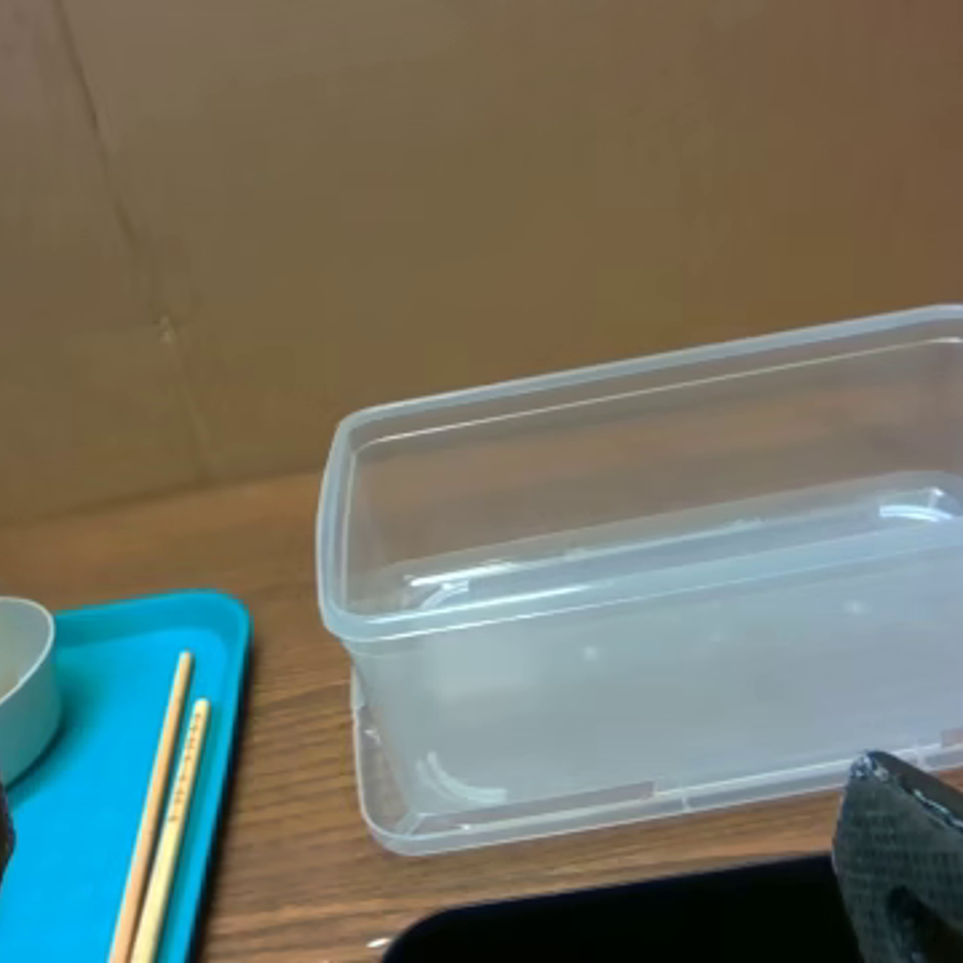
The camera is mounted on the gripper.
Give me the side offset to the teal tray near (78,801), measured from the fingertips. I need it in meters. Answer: Left 0.145 m
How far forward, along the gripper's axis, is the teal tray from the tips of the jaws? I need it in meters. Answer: Approximately 0.204 m
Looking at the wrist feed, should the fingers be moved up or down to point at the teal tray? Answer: Down
